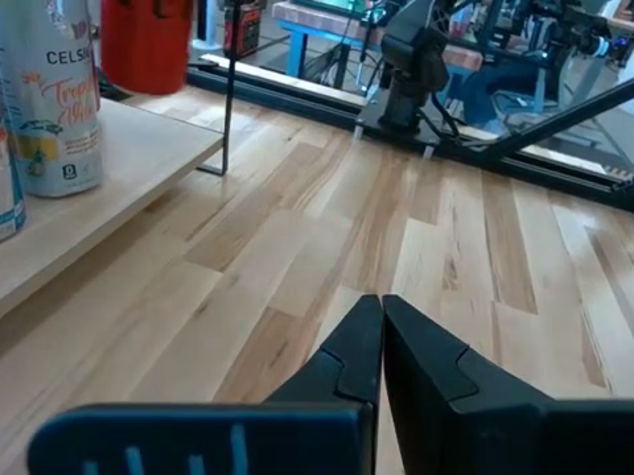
The surface at <36, 259> is how far from the camera? Answer in mm. Leave out the unit.
Answer: 263
From the camera, how far is the surface at <153, 387>? Answer in mm. Leave out the unit.
Answer: 254
What's the camera's distance to the surface at <304, 271>? Answer in mm. Leave out the unit.
Answer: 363
Estimate the camera's range to the surface at <139, 164>. Answer in mm. Leave out the unit.
Answer: 374
Say the depth of the surface at <254, 219>. Answer in mm. Leave out the unit.
Answer: 415
Give me the depth of the surface at <58, 132>. Answer in mm. Leave out the unit.
Answer: 285
